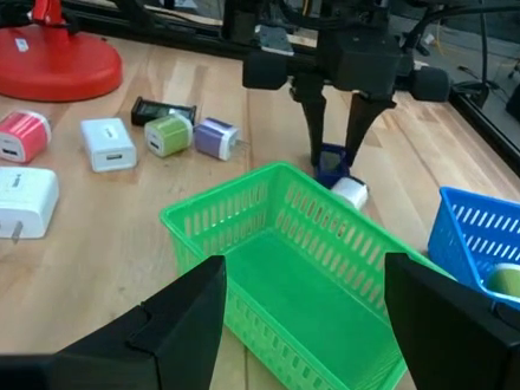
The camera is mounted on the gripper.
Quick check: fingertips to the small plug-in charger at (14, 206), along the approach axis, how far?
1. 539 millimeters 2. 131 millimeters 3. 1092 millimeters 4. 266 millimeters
2
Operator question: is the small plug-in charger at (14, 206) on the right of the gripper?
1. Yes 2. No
2
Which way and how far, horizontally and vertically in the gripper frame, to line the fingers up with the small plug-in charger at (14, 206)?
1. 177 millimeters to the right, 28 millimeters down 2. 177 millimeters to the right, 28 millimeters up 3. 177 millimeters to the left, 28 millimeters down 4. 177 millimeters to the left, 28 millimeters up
3
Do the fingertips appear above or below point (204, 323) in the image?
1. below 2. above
2
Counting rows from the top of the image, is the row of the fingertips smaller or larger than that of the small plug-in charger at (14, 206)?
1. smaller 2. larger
2
